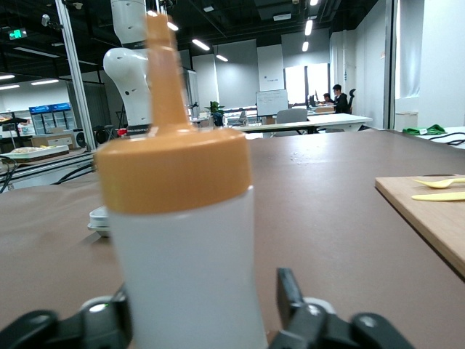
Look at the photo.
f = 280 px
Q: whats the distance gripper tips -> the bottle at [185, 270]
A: Distance is 3.3 inches.
